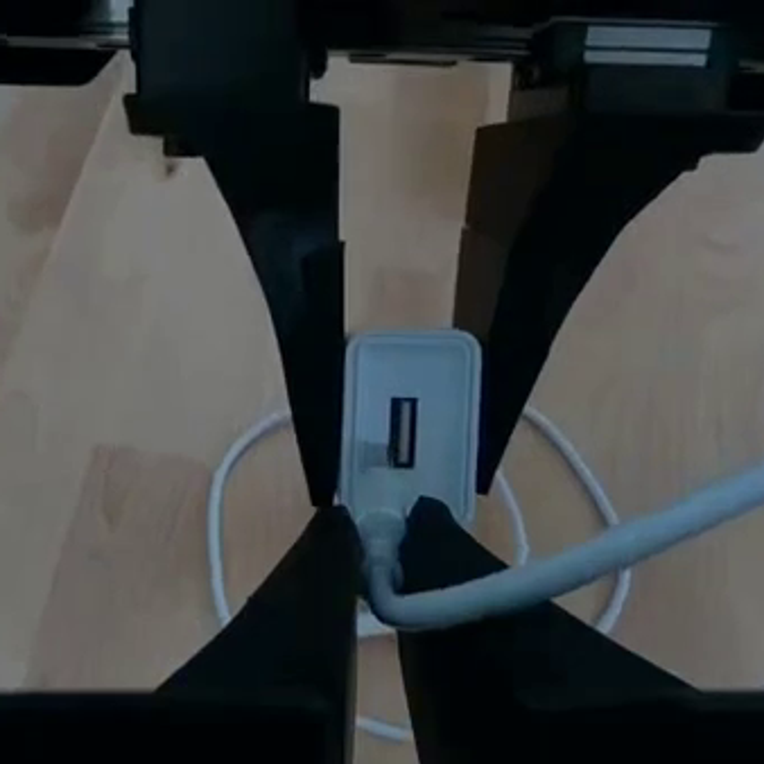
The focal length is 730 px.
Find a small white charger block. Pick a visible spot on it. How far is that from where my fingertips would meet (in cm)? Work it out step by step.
Where the fingertips would meet: at (375, 533), depth ≈ 10.9 cm
Small white charger block: at (414, 369), depth ≈ 12.9 cm
Ahead = object depth − fingertip depth = 12.9 − 10.9 = 2.0 cm
Right of the fingertips ≈ 0.9 cm
Down from the fingertips ≈ -2.5 cm
Distance = √(ahead² + right² + down²) = √(2.0² + 0.9² + (-2.5)²) = 3.3 cm
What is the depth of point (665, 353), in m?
0.27
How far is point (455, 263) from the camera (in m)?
0.29
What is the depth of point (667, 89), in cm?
10.5
